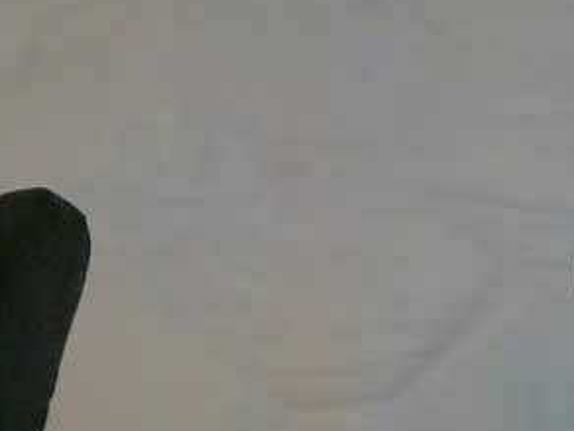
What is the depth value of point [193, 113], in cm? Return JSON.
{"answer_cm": 41.0}
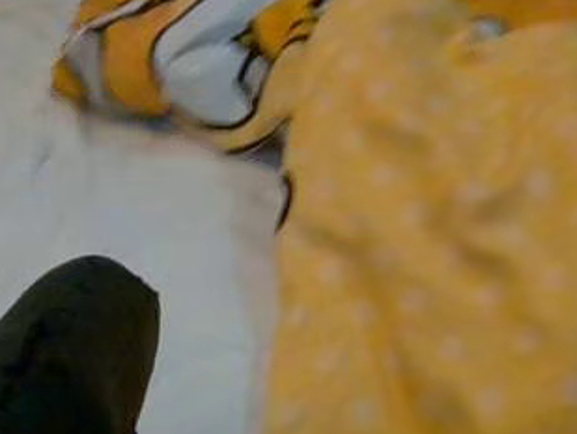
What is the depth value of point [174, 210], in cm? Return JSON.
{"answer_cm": 45.0}
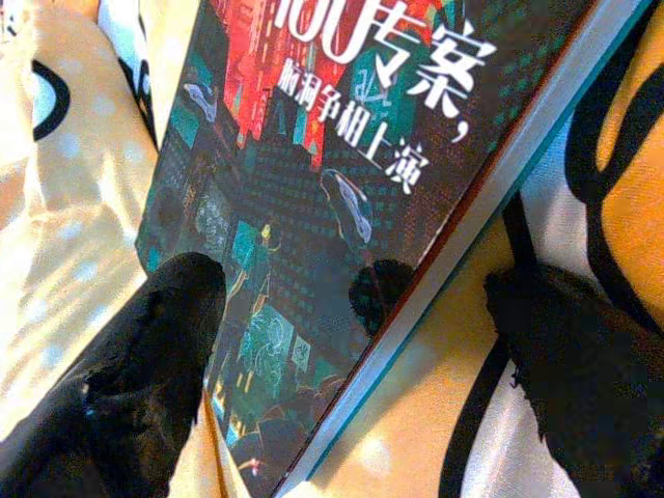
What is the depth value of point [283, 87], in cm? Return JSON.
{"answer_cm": 11.9}
